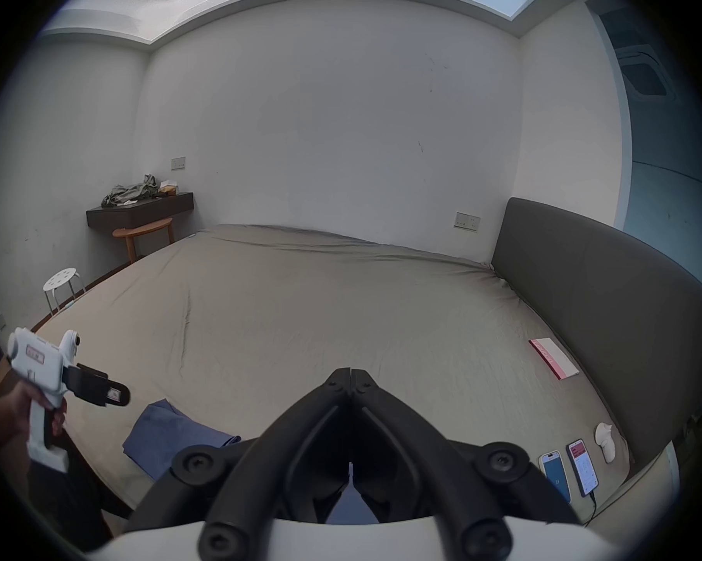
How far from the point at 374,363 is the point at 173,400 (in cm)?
46.1

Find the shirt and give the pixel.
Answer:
[169, 431]

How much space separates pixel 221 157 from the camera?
48.63 inches

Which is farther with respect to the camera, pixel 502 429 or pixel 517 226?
pixel 517 226

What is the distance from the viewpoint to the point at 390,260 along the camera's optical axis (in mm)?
1133

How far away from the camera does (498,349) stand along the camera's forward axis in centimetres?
58.0

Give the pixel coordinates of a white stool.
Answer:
(58, 278)

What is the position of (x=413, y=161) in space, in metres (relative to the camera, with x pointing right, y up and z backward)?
(0.378, 0.713, -1.168)

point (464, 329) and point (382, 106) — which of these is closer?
point (464, 329)

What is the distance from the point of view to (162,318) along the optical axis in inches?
19.53

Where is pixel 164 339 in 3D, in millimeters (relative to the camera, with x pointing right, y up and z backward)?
(-493, -158, -432)

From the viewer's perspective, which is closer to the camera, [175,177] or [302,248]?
[302,248]

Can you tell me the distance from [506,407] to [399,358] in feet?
1.013

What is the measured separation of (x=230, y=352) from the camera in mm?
462

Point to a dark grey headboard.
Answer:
[601,303]

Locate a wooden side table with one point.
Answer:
(144, 228)

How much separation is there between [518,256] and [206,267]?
1579 millimetres

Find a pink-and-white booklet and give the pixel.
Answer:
(554, 358)

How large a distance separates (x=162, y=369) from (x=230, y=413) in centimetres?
21.3

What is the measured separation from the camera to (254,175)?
4.223 feet

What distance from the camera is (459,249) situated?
137.2 cm

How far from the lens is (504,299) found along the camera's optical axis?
2.981ft
